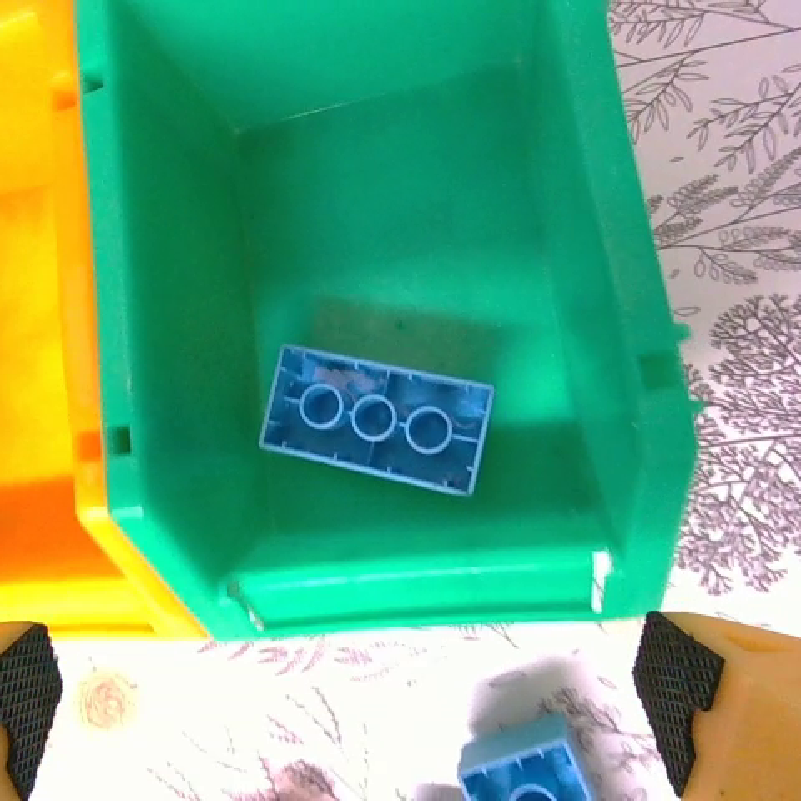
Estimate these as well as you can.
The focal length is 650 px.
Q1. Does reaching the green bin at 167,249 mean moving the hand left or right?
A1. Left

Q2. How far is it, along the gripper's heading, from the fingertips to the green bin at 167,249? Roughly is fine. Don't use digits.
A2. Ten centimetres

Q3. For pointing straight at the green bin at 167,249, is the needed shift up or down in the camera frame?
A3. Up

